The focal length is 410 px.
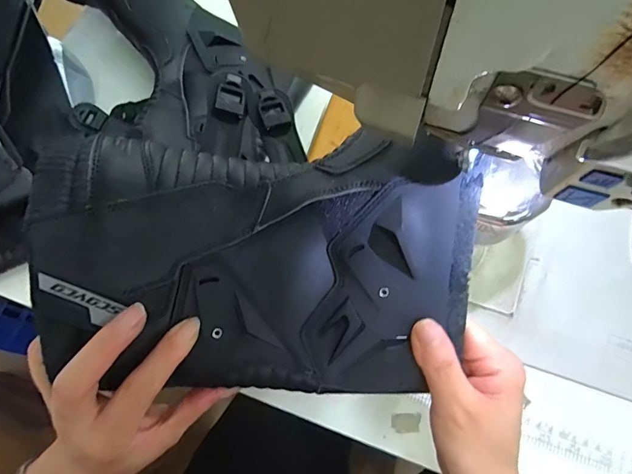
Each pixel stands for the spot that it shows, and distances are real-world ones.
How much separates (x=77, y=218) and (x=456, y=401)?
9.13 inches

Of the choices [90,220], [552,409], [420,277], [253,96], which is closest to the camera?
[90,220]

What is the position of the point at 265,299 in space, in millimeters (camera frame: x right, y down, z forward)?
(-31, 38, 249)

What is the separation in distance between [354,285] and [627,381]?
0.298 metres

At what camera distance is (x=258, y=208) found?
0.252 meters

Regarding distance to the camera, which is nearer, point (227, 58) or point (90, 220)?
point (90, 220)

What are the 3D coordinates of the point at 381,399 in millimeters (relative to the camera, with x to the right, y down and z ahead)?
(61, 152, 383)

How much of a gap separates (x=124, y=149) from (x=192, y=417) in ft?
0.567

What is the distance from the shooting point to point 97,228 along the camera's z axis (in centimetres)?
21.8

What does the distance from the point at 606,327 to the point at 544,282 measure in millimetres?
65

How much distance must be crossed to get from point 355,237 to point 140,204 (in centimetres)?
12.6

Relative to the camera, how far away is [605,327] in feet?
1.262

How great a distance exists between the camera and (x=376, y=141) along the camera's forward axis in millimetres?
265

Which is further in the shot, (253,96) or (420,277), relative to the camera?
(253,96)

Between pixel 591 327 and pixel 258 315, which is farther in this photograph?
pixel 591 327

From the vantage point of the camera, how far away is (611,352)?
1.238ft

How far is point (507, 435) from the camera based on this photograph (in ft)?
0.771

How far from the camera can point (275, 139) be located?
0.319m

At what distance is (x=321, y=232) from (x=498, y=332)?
238 mm

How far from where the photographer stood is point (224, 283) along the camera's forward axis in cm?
24.2

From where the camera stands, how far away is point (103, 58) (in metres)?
0.553

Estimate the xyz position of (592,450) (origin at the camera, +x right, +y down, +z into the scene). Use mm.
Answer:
(239, 185, 357)

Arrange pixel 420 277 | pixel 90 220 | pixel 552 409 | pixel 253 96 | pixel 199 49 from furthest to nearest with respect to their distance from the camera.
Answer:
pixel 199 49 → pixel 552 409 → pixel 253 96 → pixel 420 277 → pixel 90 220
